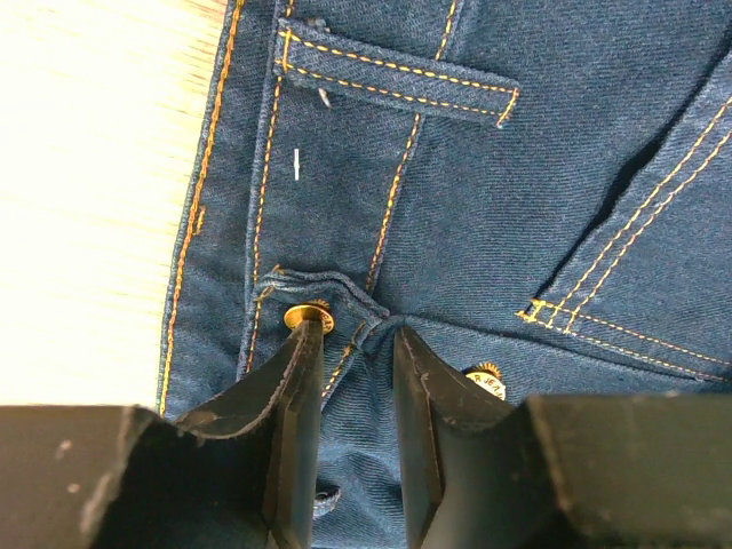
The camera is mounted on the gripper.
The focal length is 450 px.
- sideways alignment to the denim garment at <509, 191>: right: 4.3 cm
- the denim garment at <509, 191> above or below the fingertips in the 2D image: above
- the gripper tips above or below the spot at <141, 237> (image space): below
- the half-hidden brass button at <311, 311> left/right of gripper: left
